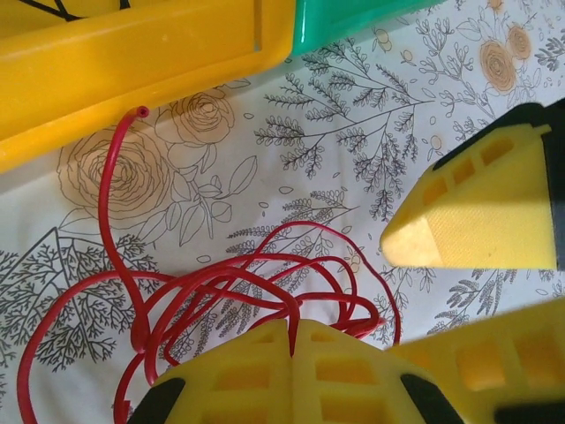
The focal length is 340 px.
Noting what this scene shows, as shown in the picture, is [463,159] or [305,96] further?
[305,96]

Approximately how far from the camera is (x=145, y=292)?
0.126 meters

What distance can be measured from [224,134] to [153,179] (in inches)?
1.41

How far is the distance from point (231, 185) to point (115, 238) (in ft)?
0.162

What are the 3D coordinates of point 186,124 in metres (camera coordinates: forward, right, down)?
(0.141, -0.041, -0.036)

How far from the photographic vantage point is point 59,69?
0.279 ft

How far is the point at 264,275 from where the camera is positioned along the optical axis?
147 millimetres

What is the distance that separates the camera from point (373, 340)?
0.167 m

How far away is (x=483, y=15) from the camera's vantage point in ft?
0.806

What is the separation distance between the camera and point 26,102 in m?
0.083

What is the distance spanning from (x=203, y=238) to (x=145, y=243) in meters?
0.022

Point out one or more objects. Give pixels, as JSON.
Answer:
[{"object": "red cable", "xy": [238, 283]}]

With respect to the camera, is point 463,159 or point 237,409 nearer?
point 237,409

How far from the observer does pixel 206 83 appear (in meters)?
0.115

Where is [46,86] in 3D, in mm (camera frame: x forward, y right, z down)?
(85, -59, -31)

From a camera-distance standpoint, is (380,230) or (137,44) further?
(380,230)

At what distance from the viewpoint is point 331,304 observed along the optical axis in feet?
0.523

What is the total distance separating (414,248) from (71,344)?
12.6 cm
